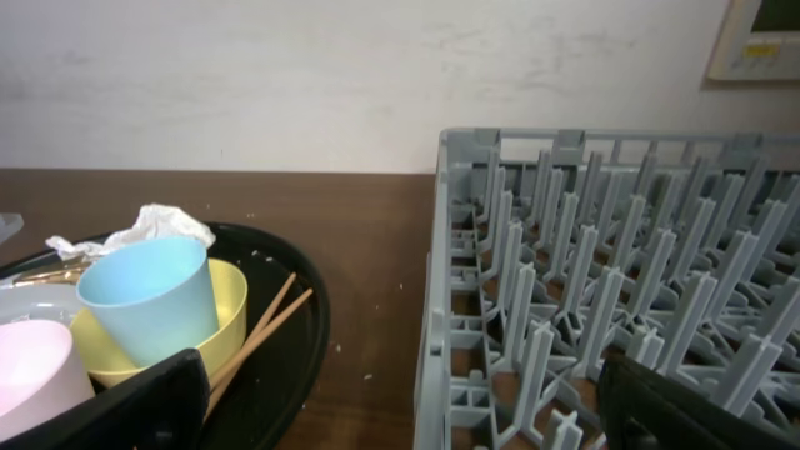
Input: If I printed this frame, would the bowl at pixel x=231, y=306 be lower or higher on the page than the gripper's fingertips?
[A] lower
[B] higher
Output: B
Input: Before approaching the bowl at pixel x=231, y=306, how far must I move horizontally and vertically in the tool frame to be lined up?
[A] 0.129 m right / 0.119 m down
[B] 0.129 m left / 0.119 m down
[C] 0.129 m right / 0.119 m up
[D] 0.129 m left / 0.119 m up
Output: B
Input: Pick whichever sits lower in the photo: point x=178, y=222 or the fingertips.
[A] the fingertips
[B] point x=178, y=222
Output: A
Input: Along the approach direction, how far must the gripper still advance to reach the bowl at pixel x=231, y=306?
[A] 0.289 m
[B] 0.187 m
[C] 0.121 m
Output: B
